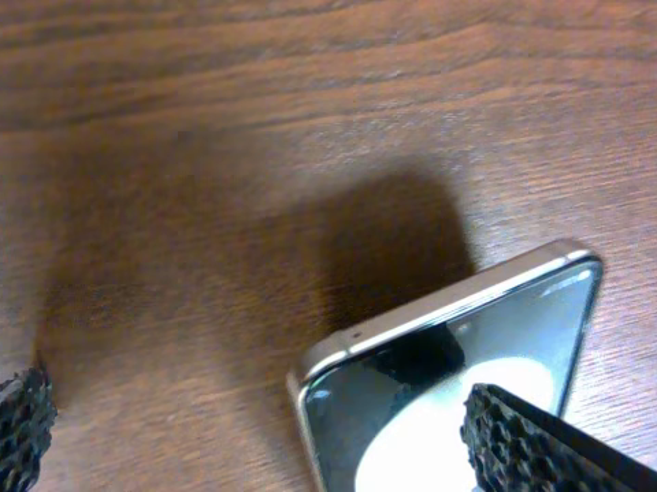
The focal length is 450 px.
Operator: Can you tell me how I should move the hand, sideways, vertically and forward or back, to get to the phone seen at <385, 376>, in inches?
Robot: Right: 1.0 inches, then up: 0.2 inches, then forward: 0.1 inches
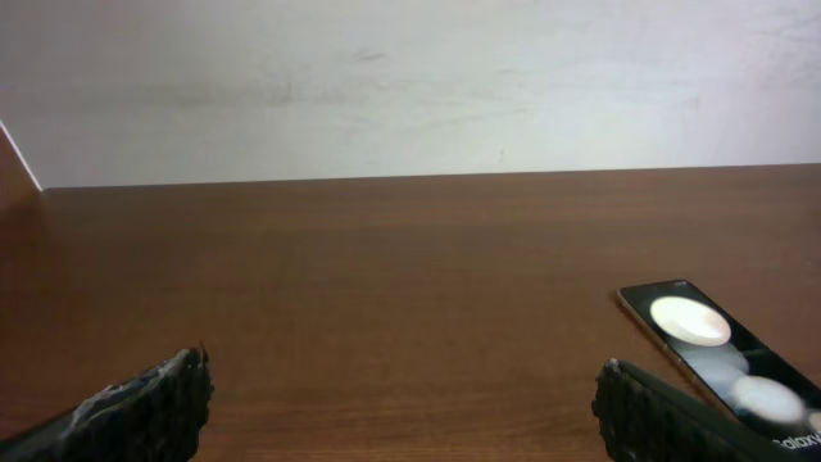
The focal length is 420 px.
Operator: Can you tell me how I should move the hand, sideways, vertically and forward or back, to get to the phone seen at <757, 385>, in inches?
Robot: Right: 9.2 inches, then down: 5.7 inches, then forward: 5.3 inches
